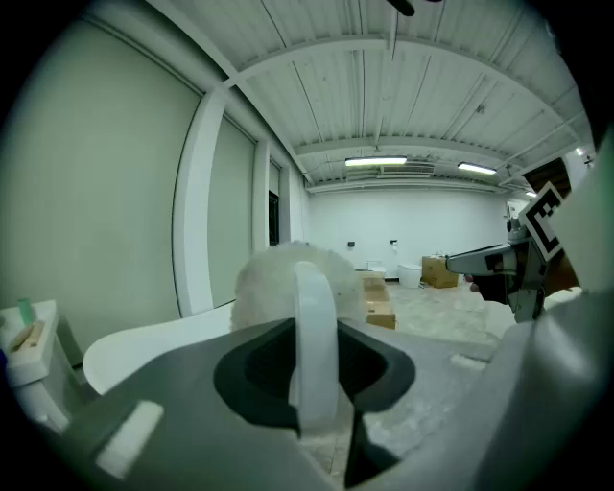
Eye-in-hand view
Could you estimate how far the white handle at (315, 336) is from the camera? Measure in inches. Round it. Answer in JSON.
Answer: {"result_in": 3}
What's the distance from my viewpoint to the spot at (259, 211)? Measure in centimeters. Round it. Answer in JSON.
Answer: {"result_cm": 169}
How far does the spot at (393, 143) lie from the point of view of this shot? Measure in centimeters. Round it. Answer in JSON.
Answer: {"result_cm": 180}
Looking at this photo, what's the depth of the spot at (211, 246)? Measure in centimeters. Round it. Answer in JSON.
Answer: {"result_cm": 113}
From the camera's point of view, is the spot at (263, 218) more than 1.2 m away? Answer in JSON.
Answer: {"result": true}
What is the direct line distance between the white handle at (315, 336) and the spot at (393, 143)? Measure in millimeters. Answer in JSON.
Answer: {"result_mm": 2736}
